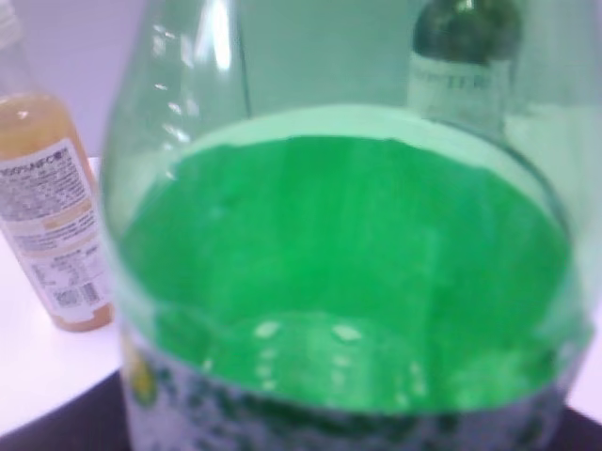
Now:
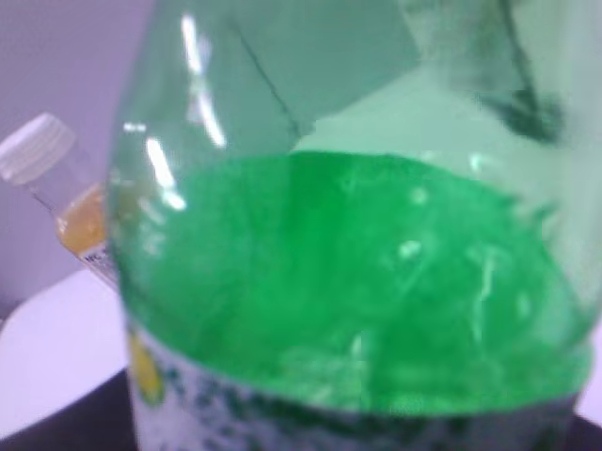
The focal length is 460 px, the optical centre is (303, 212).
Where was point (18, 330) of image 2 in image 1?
out of view
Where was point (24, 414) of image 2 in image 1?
out of view
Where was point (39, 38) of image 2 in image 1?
out of view
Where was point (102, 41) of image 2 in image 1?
out of view
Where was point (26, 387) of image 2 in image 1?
out of view
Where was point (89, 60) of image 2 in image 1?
out of view
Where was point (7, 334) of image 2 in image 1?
out of view
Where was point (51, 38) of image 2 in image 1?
out of view
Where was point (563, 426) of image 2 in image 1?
on the gripper
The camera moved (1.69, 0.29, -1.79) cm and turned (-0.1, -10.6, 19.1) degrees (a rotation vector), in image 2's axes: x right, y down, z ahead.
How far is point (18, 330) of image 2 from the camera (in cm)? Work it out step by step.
In image 1: out of view, so can't triangulate
Depth by eye ≈ 41.2 cm
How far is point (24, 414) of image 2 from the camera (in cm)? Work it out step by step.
In image 1: out of view, so can't triangulate
Depth by eye ≈ 31.8 cm
